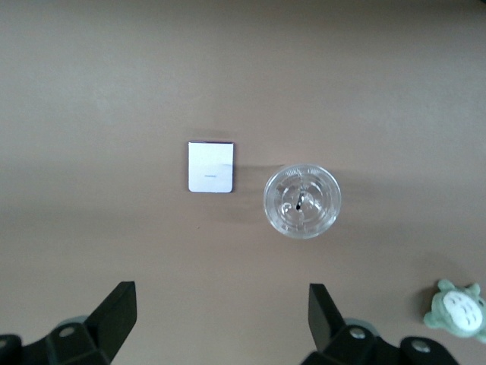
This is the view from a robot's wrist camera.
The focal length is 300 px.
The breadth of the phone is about 3.1 inches.
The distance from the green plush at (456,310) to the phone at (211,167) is 19.1 inches.
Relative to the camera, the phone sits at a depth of 19.8 inches.
